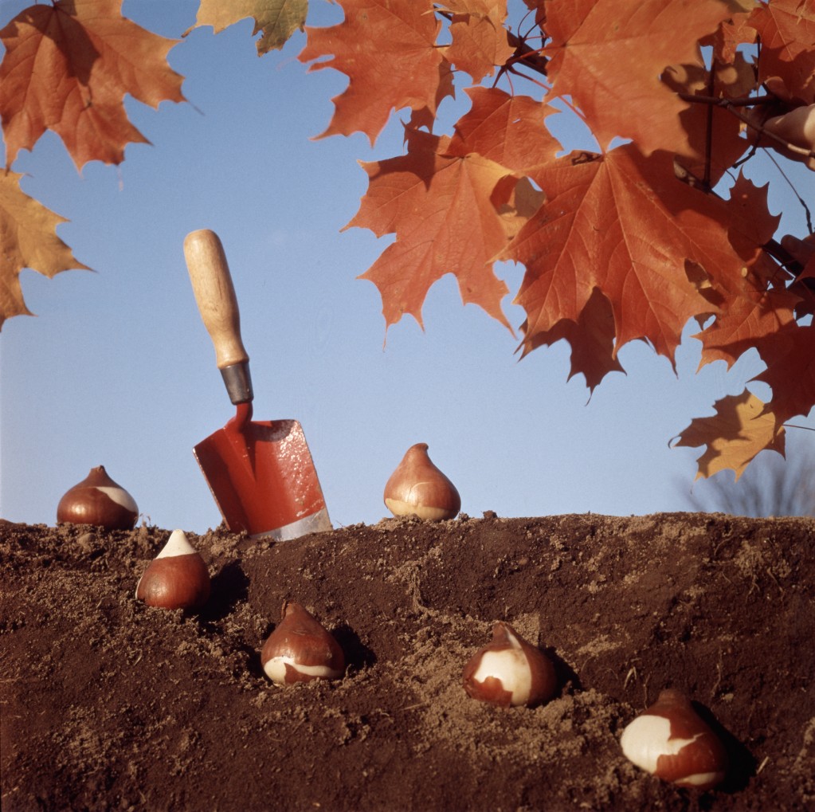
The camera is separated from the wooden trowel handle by 92.1 cm.
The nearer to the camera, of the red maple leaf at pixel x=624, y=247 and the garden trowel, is the red maple leaf.
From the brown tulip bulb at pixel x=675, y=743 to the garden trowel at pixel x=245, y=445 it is 46.2 cm.
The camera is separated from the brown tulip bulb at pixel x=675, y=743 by 57.8 cm.
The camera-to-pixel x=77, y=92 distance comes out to 56.4 cm.
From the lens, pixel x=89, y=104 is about 56.2 cm away.
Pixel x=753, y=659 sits 64.9 cm from the camera.
